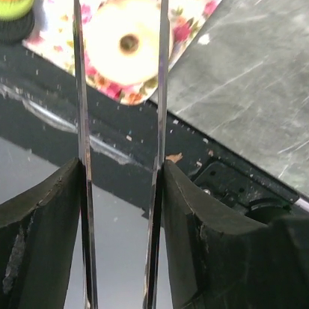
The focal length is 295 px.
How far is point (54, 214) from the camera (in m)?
0.10
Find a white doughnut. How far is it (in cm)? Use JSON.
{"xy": [122, 41], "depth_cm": 23.0}
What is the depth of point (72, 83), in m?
0.28
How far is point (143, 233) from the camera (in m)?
0.36
